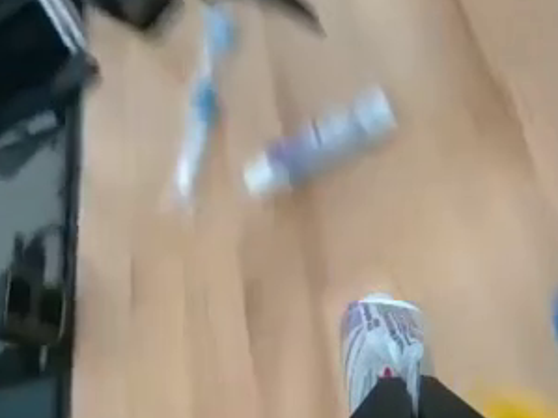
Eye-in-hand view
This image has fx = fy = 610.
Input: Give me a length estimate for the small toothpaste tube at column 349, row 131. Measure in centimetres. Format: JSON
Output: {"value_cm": 10.8}
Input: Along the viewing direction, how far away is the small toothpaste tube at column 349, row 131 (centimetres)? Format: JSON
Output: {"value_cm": 36.9}
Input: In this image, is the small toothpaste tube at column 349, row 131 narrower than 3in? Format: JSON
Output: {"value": true}
